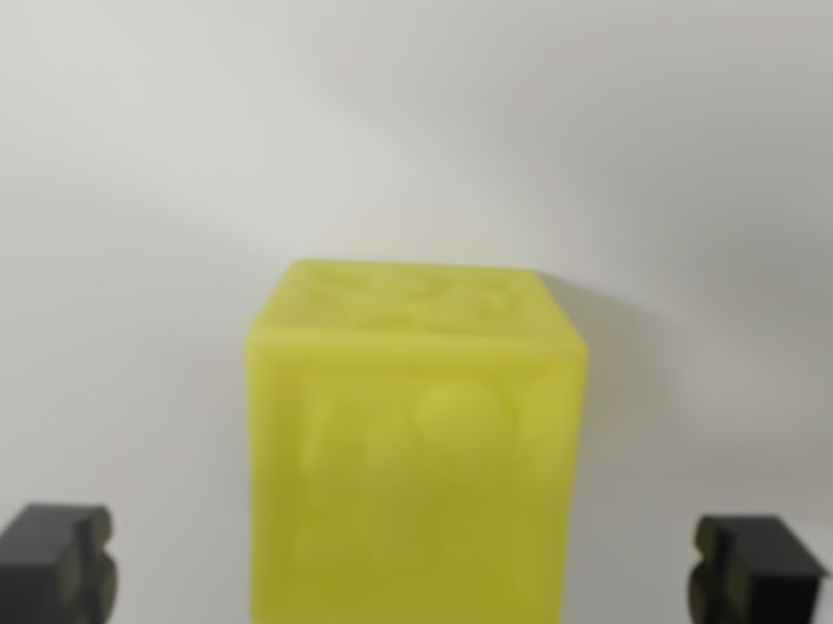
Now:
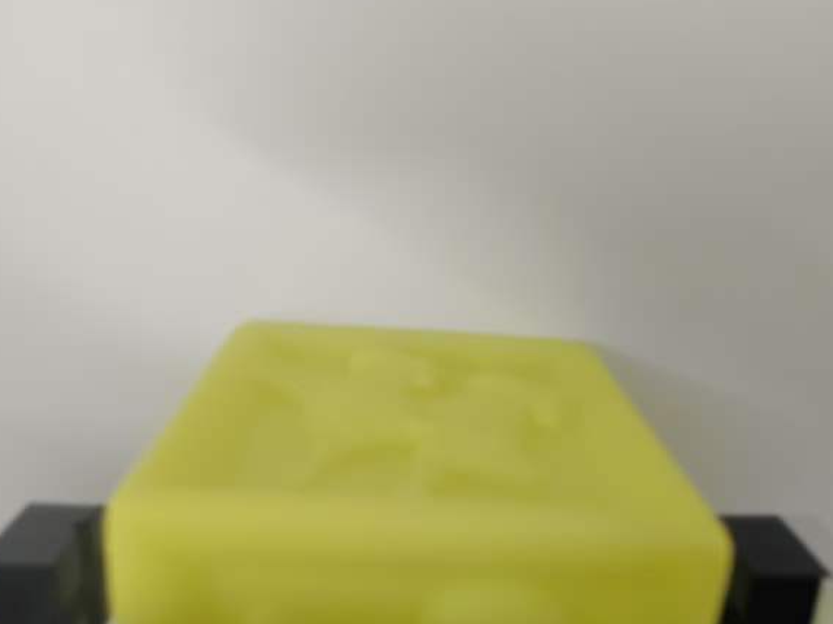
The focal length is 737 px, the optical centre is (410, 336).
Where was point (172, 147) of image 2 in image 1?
[247, 136]
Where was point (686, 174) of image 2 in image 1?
[592, 148]
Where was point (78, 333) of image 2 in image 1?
[180, 265]
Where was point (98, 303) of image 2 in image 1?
[195, 244]
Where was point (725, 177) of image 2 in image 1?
[618, 149]
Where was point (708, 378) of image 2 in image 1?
[614, 289]
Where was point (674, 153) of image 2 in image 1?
[583, 134]
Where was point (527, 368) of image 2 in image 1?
[486, 278]
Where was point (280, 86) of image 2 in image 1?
[319, 93]
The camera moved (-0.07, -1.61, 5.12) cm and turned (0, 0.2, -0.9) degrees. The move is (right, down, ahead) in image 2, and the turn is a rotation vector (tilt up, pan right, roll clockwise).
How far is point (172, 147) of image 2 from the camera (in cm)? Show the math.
Match in image 1: (247, 136)
Lens distortion: small
Without the rotation = (247, 136) rotated by (0, -0.2, 0.9) degrees = (247, 133)
Parallax in x = 247 - 172 = 75 px
Pixels from centre = 247 - 410 = -163 px
Depth = (focal length · move right - pixels from centre · move ahead) / parallax = (737 · (-0.07) - (-163) · 5.12) / 75 = (-51.59 - (-834.56)) / 75 = 782.97 / 75 = 10.4 cm
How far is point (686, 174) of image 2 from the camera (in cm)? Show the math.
Match in image 1: (592, 148)
Lens distortion: small
Without the rotation = (592, 148) rotated by (0, -0.2, 0.9) degrees = (592, 151)
Parallax in x = 592 - 686 = -94 px
Pixels from centre = 592 - 410 = 182 px
Depth = (focal length · move right - pixels from centre · move ahead) / parallax = (737 · (-0.07) - 182 · 5.12) / (-94) = (-51.59 - 931.84) / (-94) = -983.43 / (-94) = 10.5 cm
